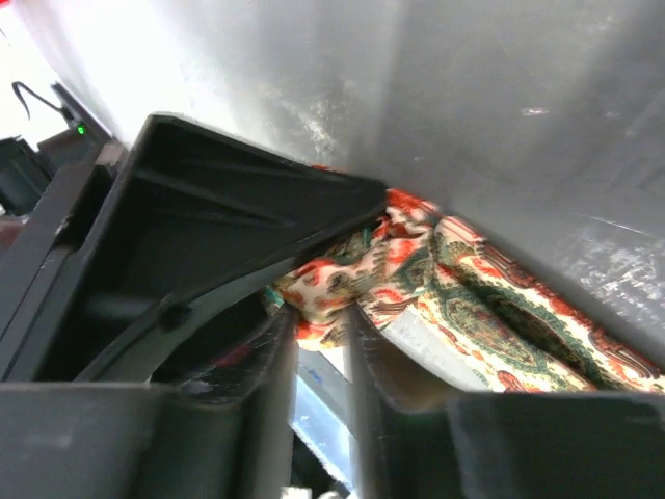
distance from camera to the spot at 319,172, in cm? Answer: ~13.7 cm
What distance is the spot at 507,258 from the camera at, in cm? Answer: ~12.0 cm
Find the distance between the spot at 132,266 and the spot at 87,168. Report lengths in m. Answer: ~0.038 m
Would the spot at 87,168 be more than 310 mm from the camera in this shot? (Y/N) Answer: N
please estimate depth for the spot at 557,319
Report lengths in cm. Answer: ~11.4 cm
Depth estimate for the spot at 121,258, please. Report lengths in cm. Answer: ~11.0 cm
